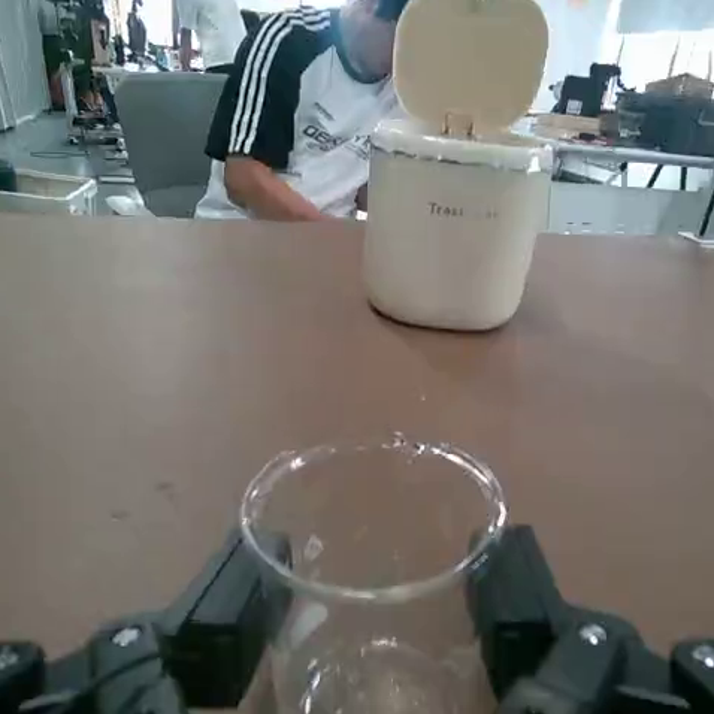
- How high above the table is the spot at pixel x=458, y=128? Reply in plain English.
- It's 13.4 cm up.
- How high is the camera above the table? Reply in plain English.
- It's 17.4 cm up.
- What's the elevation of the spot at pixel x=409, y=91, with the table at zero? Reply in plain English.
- It's 15.8 cm up.
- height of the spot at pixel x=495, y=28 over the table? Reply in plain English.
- It's 20.7 cm up.
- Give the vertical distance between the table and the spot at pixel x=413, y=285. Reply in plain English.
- Its height is 3.3 cm.
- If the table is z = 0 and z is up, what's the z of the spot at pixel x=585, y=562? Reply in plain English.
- It's 0.0 cm up.
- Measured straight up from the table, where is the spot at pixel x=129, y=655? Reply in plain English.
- Its height is 8.6 cm.
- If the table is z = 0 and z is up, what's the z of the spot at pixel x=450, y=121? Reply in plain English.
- It's 13.9 cm up.
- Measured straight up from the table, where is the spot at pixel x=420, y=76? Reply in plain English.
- Its height is 16.9 cm.
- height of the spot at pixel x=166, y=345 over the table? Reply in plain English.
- It's 0.0 cm up.
